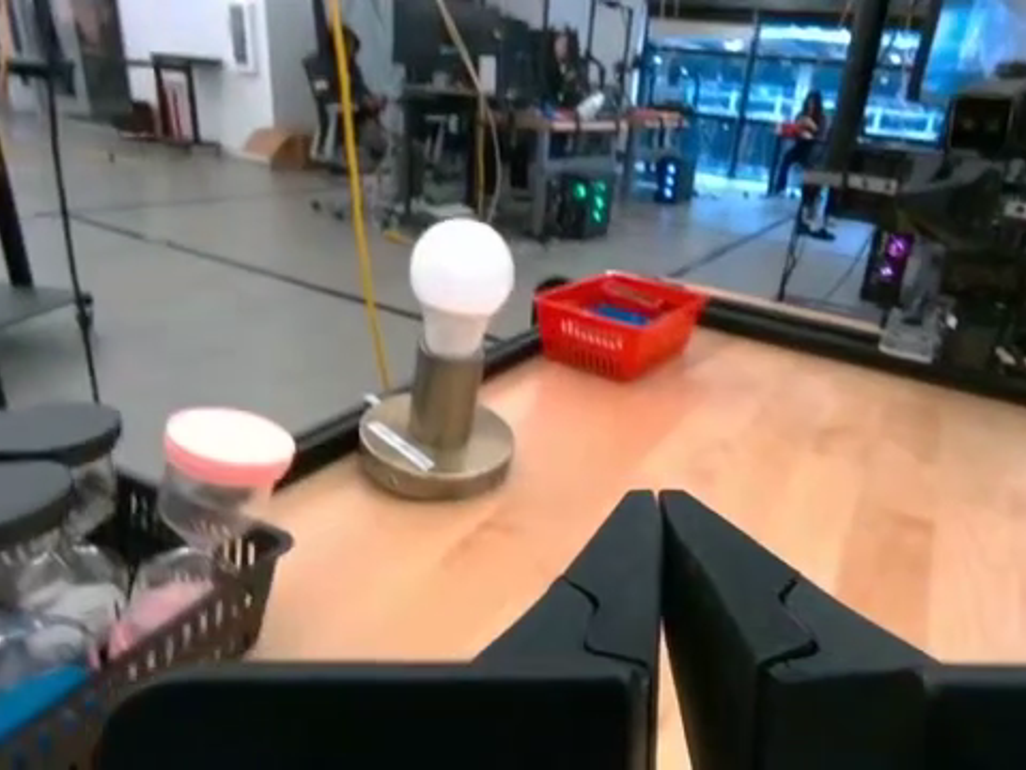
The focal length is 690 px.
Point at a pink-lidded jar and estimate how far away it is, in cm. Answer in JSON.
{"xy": [227, 448], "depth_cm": 24.2}
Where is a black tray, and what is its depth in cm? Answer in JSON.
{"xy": [212, 632], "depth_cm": 26.4}
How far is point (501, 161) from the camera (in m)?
4.240
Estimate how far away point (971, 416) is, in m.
0.613
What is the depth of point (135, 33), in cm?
522.8
